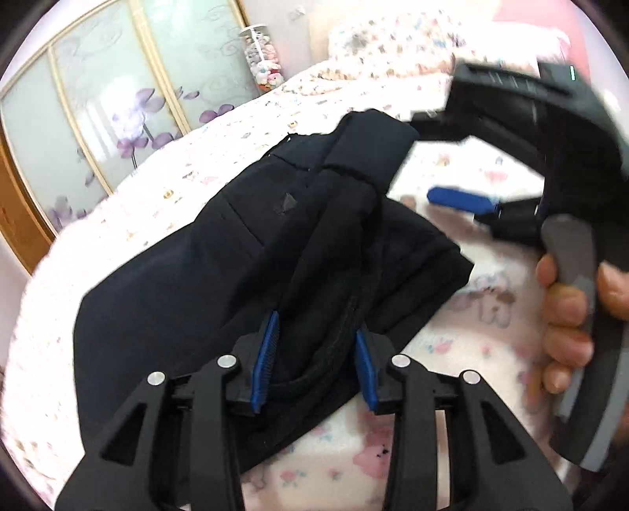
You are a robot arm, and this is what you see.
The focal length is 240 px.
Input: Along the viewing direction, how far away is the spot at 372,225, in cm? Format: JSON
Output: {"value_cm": 11.4}
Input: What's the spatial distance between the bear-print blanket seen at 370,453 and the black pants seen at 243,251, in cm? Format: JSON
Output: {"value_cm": 13.5}
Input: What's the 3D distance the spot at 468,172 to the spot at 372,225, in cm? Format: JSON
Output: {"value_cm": 15.9}
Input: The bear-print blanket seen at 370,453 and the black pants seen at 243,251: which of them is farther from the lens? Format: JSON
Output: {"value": "black pants"}
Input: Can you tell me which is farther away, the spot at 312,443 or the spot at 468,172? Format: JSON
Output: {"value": "spot at 468,172"}
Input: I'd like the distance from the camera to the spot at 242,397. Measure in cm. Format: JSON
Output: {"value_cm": 5.9}
